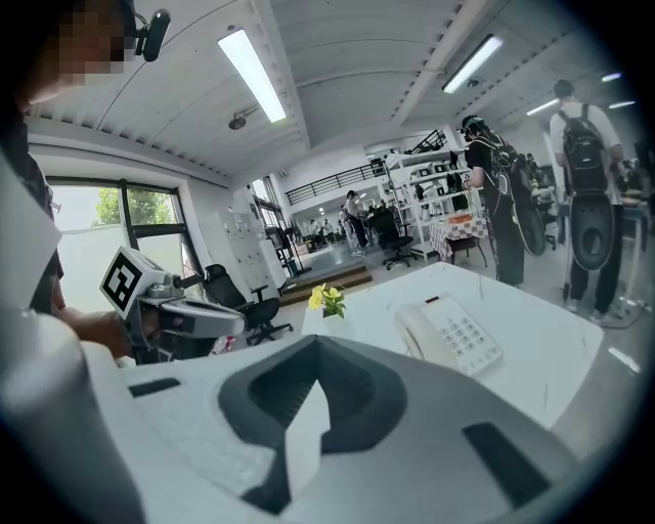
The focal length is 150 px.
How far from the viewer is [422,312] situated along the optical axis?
0.30 metres

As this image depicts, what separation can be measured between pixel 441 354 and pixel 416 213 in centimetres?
273.2

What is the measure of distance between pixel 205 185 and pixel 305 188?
2729 mm

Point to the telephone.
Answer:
[457,339]

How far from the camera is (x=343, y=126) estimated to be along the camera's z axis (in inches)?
92.34

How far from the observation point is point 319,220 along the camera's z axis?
14.530 feet

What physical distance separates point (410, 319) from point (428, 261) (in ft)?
8.75

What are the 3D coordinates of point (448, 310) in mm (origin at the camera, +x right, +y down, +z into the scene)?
(297, 114, 288)

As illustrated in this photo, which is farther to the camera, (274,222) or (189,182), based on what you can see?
(274,222)

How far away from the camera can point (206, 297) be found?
2.11 m

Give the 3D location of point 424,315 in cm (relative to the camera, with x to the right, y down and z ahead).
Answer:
(22.9, 11.9, 29.2)

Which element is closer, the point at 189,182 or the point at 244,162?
the point at 189,182

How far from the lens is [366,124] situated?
2387mm

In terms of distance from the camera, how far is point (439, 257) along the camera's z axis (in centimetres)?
217.5

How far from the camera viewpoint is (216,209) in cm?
239.4

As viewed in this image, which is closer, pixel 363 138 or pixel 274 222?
pixel 363 138

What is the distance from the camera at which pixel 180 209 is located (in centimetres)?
184.4

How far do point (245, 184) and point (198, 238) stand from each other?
1.61 metres
